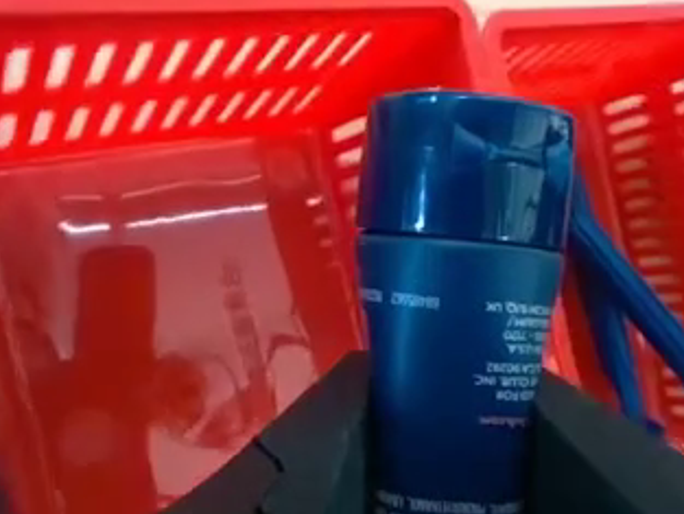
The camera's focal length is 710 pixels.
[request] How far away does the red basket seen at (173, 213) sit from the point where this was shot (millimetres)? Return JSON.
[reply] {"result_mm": 191}
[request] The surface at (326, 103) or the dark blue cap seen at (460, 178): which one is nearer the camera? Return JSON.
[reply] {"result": "dark blue cap seen at (460, 178)"}
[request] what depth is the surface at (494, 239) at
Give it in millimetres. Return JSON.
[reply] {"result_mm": 82}
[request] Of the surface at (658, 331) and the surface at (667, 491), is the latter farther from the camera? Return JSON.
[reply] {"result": false}
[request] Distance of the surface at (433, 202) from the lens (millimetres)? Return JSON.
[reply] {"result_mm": 83}
